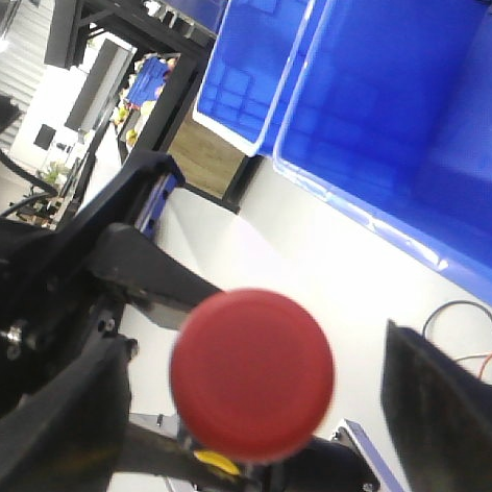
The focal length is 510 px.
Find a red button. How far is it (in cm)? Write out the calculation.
Position in the image: (251, 372)
Edge pixels: (219, 452), (284, 297)
Apparent size = √((284 − 219)² + (452 − 297)²) = 168 px
True size ≈ 3.6 cm
Distance from the camera = focal length × true size ÷ apparent size = 510 × 3.6 ÷ 168 = 10.9 cm
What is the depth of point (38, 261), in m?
0.177
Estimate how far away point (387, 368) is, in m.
0.113
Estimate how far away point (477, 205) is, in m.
0.465
